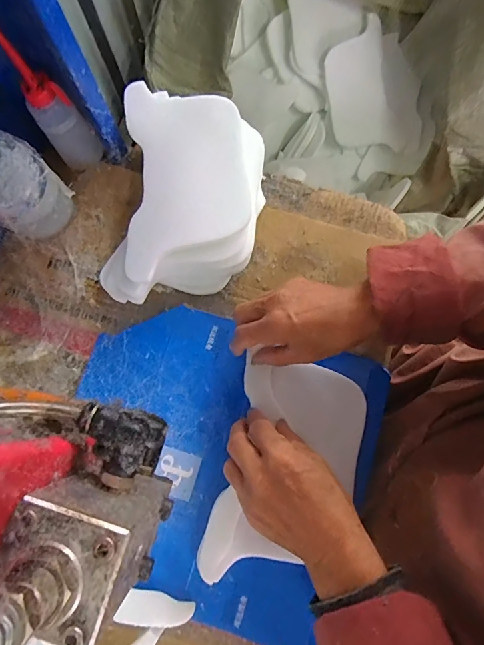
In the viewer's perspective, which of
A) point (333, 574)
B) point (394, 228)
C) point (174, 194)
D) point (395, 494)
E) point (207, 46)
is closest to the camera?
point (333, 574)

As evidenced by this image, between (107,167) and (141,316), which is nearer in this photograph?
(141,316)

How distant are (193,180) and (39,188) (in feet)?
0.523

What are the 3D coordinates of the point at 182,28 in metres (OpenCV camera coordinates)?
(-0.103, -0.507, 0.672)

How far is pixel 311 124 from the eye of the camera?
81.6cm

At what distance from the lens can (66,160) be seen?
0.489 m

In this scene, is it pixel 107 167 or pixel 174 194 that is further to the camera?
pixel 107 167

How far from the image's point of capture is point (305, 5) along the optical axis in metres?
0.742

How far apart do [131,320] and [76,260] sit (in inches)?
4.12

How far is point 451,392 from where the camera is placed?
40.7 cm

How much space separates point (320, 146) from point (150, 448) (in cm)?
80.8

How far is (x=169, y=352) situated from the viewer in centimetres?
43.9

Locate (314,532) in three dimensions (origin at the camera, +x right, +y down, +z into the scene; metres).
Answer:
(0.056, 0.161, 0.299)

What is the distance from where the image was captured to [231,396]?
43.5cm

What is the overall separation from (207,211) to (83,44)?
0.429 m

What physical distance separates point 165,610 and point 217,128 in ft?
1.657

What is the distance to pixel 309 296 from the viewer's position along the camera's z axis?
1.173ft

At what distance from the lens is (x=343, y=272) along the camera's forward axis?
46.1 centimetres

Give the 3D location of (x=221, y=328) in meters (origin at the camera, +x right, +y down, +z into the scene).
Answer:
(-0.024, 0.007, 0.445)

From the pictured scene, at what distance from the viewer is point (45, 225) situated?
0.444 m

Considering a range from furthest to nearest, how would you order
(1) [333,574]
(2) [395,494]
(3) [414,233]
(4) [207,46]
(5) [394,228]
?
(4) [207,46] > (3) [414,233] > (5) [394,228] > (2) [395,494] > (1) [333,574]

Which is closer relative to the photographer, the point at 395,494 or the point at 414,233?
the point at 395,494

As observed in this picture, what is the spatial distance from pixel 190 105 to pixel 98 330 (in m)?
0.289
